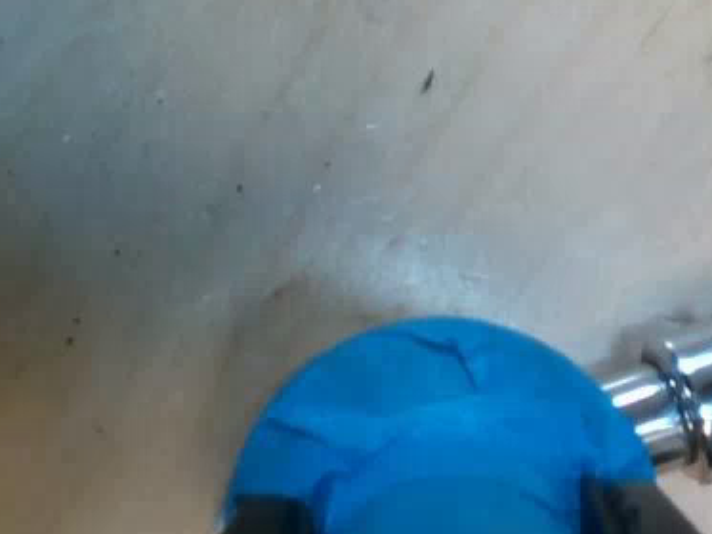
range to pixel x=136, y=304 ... 8 in
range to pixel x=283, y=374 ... 8 in
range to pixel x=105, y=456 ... 7 in
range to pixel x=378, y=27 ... 8 in
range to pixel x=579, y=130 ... 8 in
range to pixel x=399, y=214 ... 8 in
